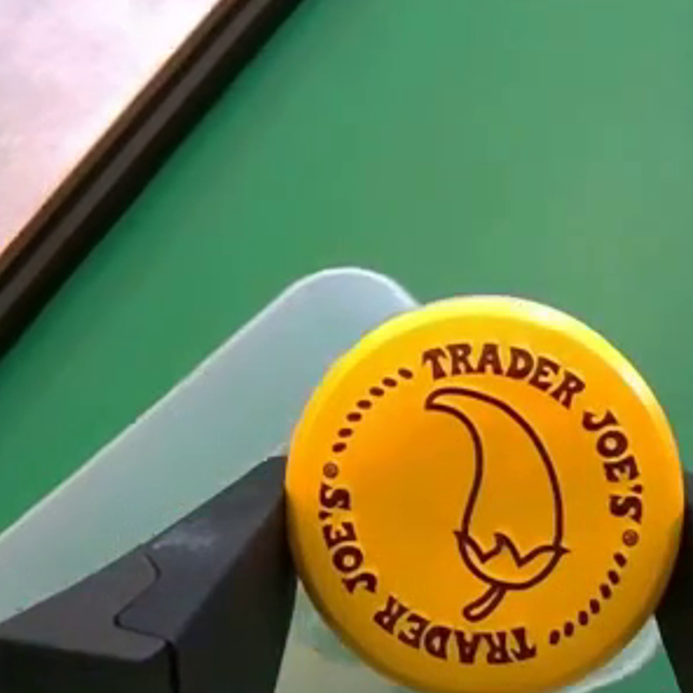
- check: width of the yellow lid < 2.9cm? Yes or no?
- no
